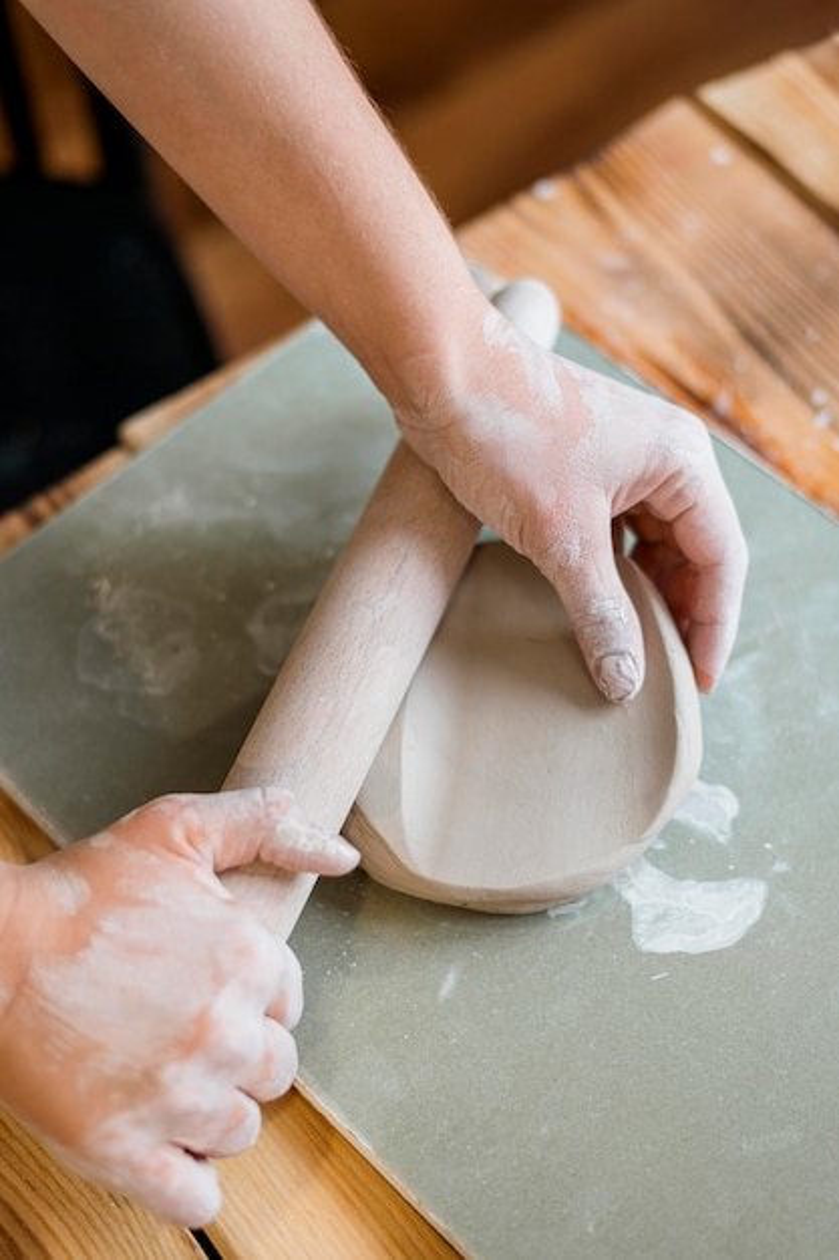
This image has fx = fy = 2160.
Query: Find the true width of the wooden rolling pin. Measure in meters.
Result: 0.046 m.
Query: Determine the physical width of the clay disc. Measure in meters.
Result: 0.152 m.
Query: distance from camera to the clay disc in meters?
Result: 0.854 m.
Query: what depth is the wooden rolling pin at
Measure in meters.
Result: 0.832 m.
